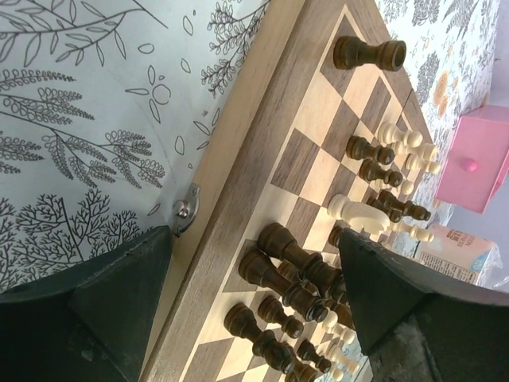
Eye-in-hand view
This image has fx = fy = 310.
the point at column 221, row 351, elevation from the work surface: 2.5 centimetres.
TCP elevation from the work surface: 3.2 centimetres.
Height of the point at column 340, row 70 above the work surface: 2.5 centimetres.
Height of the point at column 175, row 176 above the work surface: 0.0 centimetres.
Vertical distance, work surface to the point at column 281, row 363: 6.3 centimetres.
